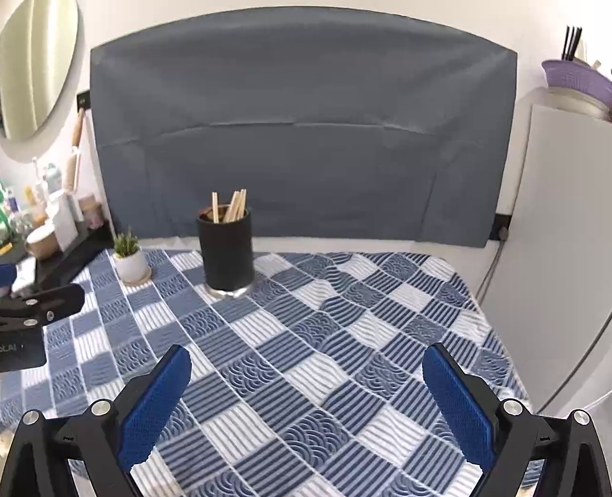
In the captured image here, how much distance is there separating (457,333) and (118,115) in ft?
3.17

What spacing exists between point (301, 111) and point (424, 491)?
0.74 m

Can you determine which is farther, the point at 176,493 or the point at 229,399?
the point at 229,399

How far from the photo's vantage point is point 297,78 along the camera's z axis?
583 mm

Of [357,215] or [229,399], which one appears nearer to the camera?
[229,399]

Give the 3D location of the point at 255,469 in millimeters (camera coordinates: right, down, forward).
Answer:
(-61, 266, 271)

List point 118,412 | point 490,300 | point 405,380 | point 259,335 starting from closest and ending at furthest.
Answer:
point 118,412 → point 405,380 → point 259,335 → point 490,300

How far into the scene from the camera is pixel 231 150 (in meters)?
0.67

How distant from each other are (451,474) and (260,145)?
2.422ft

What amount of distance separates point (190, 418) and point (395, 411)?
290 millimetres

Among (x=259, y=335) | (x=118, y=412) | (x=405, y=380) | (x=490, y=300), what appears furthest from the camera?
(x=490, y=300)

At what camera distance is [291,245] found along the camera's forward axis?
31.16 inches

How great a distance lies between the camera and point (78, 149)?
1.918 ft

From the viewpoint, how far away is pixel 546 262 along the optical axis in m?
0.56

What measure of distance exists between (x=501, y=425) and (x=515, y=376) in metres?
0.48

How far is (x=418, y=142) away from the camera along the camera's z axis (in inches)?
25.50

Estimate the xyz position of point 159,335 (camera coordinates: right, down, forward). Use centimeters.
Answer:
(-26.5, 15.5, 45.7)

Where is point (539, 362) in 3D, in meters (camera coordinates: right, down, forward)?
(0.611, 0.281, 0.521)

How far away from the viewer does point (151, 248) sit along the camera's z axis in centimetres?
72.4

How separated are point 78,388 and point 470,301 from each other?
0.79 metres

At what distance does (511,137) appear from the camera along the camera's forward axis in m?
0.62

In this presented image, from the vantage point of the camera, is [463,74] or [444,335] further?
[463,74]

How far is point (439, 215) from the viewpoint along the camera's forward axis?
29.18 inches
